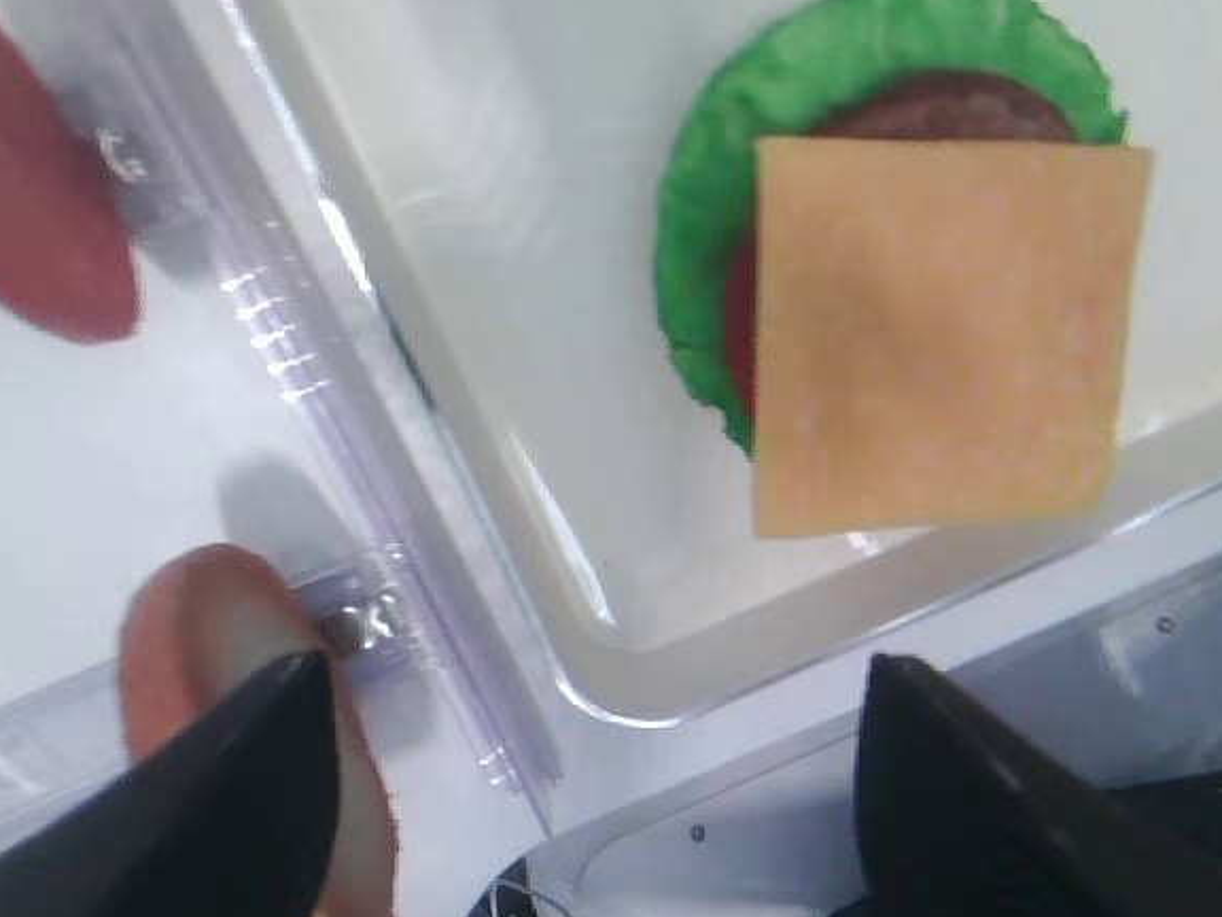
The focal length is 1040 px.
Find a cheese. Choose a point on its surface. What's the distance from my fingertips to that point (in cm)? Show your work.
Where the fingertips would meet: pixel (601, 694), depth ~ 12.1 cm
Cheese: pixel (945, 283), depth ~ 22.6 cm
Forward = object depth - fingertip depth = 22.6 - 12.1 = 10.5 cm
Right of the fingertips ~ 7.5 cm
Down from the fingertips ~ -6.5 cm
Straight-line distance = sqrt(forward**2 + right**2 + down**2) = sqrt(10.5**2 + 7.5**2 + (-6.5)**2) = 14.4 cm
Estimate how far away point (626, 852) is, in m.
0.529
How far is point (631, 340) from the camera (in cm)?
27.3
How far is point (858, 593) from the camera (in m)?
0.293
